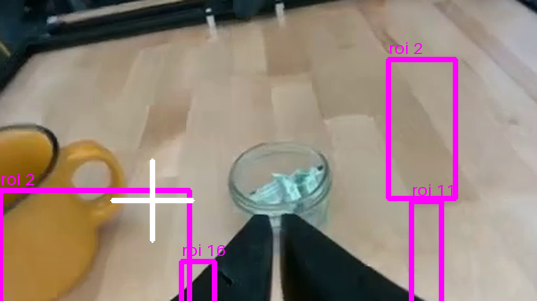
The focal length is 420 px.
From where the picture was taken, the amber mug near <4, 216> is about nine inches away.
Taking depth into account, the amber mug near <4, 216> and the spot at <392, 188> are eleven inches apart.
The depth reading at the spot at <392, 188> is fourteen inches.
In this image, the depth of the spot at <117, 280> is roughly twelve inches.
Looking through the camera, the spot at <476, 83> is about eighteen inches away.
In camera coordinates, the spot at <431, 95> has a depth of eighteen inches.
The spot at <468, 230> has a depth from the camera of twelve inches.
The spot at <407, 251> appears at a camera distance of twelve inches.
